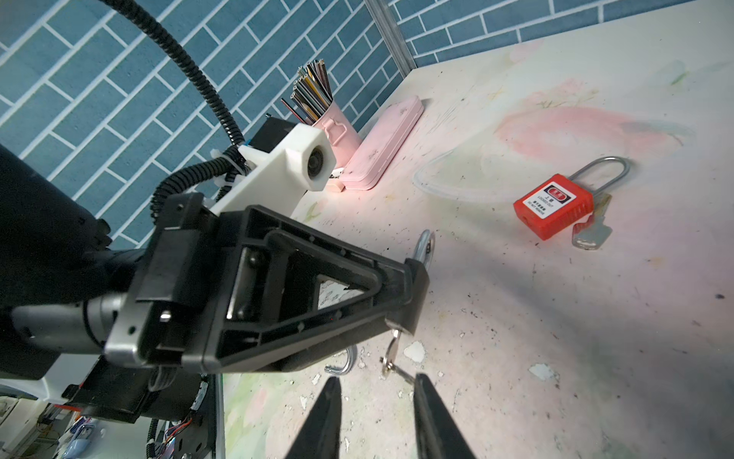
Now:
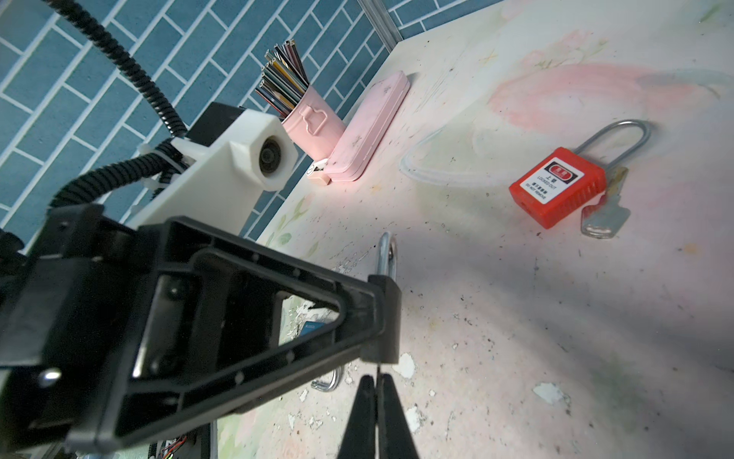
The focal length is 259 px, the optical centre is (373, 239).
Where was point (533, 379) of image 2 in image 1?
[529, 361]
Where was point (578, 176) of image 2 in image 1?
[571, 198]
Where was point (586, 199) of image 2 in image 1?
[577, 217]
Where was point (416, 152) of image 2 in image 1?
[428, 168]
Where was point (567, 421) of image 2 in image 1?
[556, 393]
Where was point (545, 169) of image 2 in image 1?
[544, 190]
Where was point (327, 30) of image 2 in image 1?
[349, 53]
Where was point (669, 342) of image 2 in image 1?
[638, 331]
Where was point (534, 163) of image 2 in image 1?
[535, 185]
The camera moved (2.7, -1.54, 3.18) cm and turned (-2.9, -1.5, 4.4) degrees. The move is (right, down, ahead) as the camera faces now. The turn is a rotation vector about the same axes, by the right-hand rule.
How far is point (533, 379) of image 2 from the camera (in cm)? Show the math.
Same point in image 1: (529, 361)
Lens distortion: small, but non-square pixels can throw off triangulation
Depth ≈ 15.7 cm
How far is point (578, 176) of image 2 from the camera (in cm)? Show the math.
Same point in image 1: (571, 198)
Lens distortion: small
With the camera's turn undone = (571, 198) rotated by (2.9, 1.5, -4.4) degrees = (580, 168)
Parallax in y = 168 - 176 = -8 px, too small to triangulate
Depth ≈ 17.7 cm
